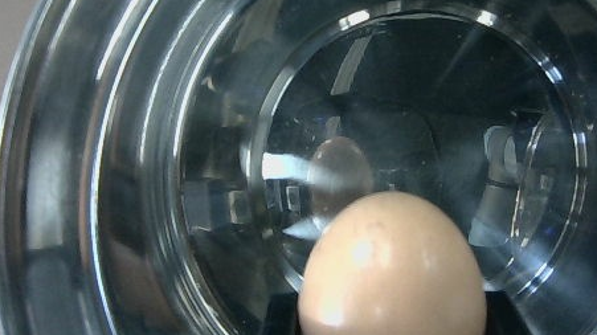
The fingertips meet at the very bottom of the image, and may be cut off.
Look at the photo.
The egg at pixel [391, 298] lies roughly 35 mm from the fingertips.
